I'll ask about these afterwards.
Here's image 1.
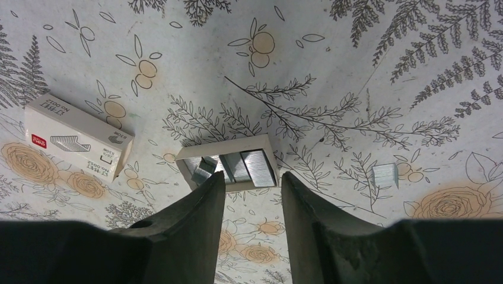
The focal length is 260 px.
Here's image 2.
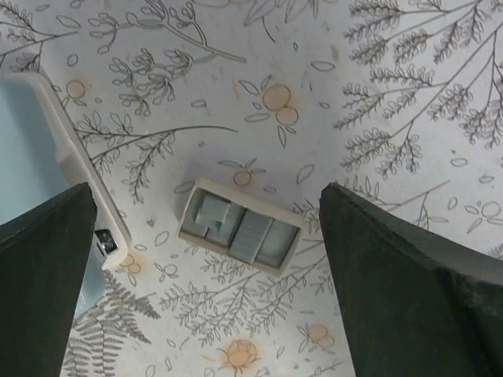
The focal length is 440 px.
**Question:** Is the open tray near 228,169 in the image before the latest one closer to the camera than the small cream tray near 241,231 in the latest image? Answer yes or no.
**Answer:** Yes.

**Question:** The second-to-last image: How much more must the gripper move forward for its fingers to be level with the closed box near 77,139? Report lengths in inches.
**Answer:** 0.5 inches.

